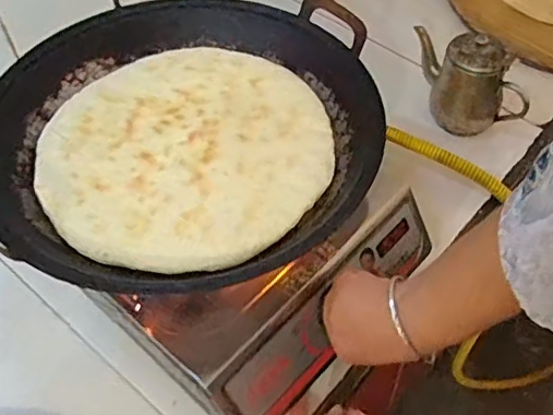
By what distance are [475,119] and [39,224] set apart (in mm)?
539

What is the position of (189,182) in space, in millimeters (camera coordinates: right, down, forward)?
(-81, -23, 581)

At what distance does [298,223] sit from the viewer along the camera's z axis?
1.863 ft

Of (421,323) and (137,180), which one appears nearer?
(421,323)

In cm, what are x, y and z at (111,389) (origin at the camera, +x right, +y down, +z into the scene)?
(-16.5, 18.3, 64.3)

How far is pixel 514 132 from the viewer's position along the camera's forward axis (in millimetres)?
819

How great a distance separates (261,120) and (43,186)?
21.6 cm

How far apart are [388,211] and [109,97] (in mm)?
315

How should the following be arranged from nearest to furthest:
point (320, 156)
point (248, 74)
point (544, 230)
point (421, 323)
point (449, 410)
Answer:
point (544, 230)
point (421, 323)
point (320, 156)
point (248, 74)
point (449, 410)

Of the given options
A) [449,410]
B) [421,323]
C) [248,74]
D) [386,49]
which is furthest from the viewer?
[449,410]

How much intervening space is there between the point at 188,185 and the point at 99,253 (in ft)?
0.325

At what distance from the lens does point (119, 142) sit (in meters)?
0.624

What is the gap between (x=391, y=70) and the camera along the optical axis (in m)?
0.949

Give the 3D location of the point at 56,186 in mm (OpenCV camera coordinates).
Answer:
(-203, -20, 587)

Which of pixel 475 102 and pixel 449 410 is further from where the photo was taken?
pixel 449 410

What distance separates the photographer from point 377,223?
0.619 meters

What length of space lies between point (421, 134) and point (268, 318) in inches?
15.51

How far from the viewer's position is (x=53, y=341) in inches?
26.72

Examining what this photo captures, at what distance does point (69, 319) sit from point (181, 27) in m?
0.348

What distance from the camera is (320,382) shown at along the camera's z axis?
617mm

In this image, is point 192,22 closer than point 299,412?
No

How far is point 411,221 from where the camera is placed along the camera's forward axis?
0.643m

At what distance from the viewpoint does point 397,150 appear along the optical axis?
79.0 cm
